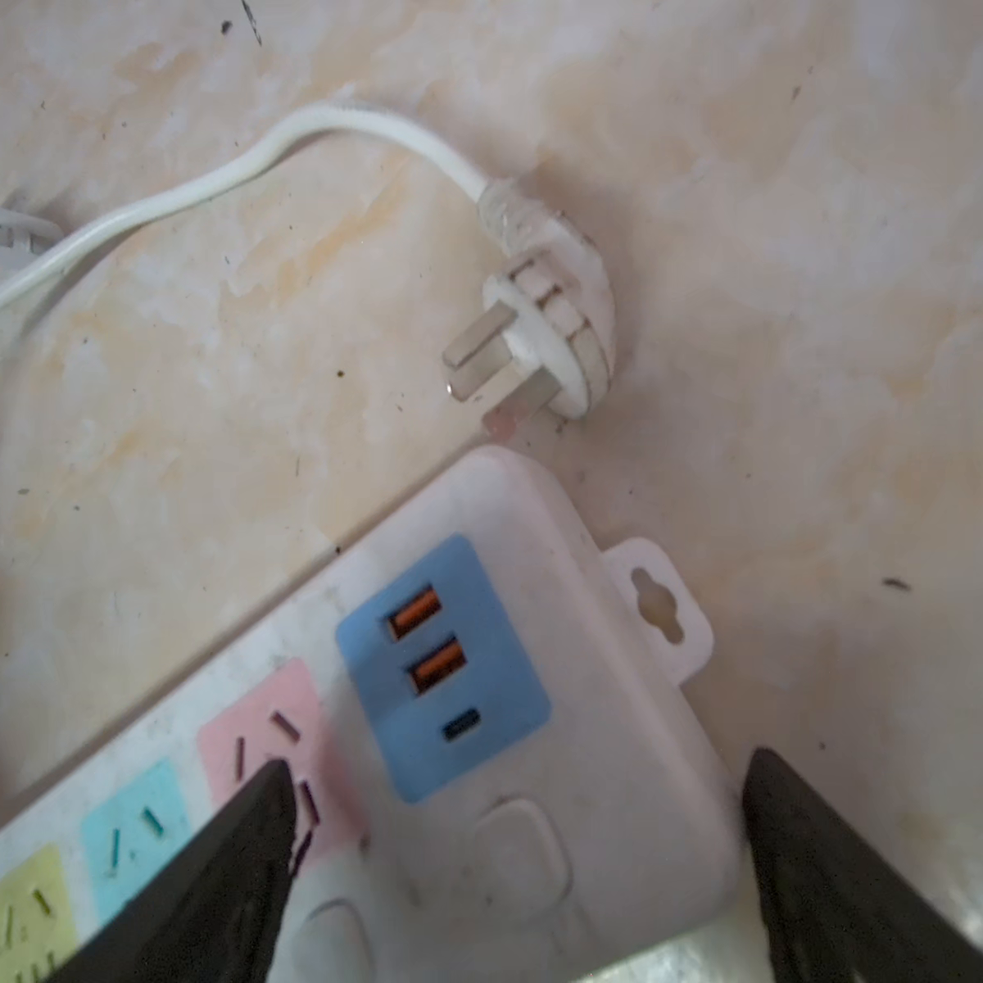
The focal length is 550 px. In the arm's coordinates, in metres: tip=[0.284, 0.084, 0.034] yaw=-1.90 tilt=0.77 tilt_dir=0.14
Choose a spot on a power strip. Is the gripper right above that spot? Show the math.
Power strip: pixel (520, 810)
Where the gripper would land: (505, 793)
Error right in the picture ≈ 0.004 m
Error up in the picture ≈ -0.001 m
Picture right, in the arm's axes = (cos(yaw), sin(yaw)) = (cos(-1.90), sin(-1.90)) = (-0.323, -0.946)
Picture up, in the arm's axes = (-sin(yaw), cos(yaw)) = (0.946, -0.323)
Move = error right * picture right + error up * picture up = 0.004 * (-0.323, -0.946) + (-0.001) * (0.946, -0.323) = (-0.002, -0.003) m
New position = tip + move = (0.284, 0.084) + (-0.002, -0.003) = (0.282, 0.081) m
Distance to move = sqrt((-0.002)^2 + (-0.003)^2) = 0.004 m
Lined up (within 0.02 m)? 0.004 < 0.02, so yes
